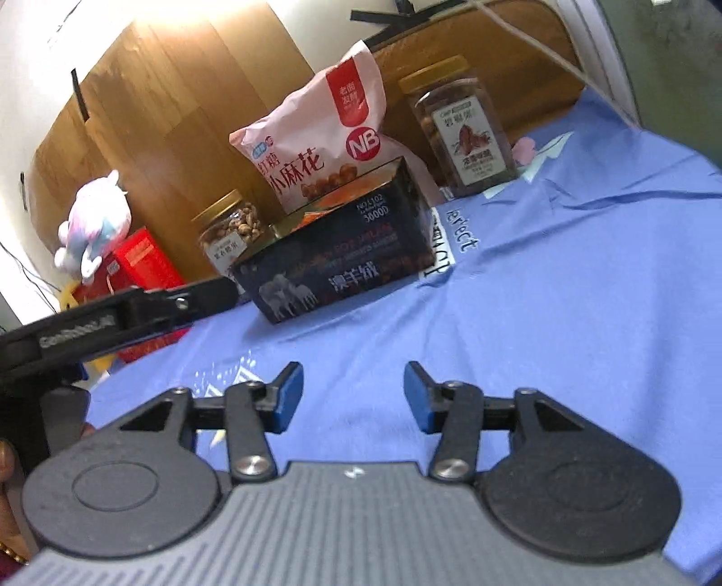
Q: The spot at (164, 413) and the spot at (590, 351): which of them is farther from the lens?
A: the spot at (590, 351)
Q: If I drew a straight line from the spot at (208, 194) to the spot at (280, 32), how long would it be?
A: approx. 28.0 centimeters
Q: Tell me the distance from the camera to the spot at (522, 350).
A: approx. 16.4 centimeters
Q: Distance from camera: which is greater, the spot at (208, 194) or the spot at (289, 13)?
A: the spot at (208, 194)
